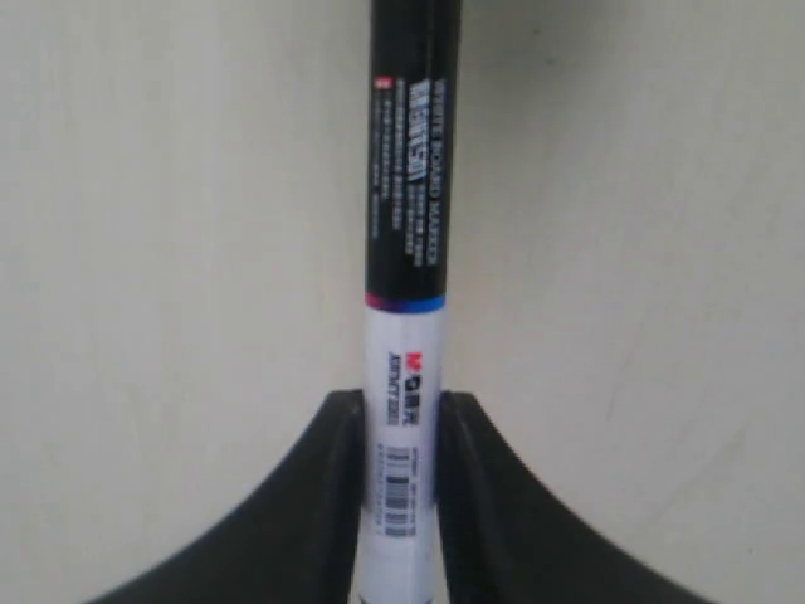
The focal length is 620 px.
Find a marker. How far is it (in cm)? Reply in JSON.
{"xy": [415, 32], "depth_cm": 8.9}
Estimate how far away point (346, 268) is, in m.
0.158
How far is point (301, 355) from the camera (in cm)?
17.2
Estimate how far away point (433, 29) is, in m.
0.090
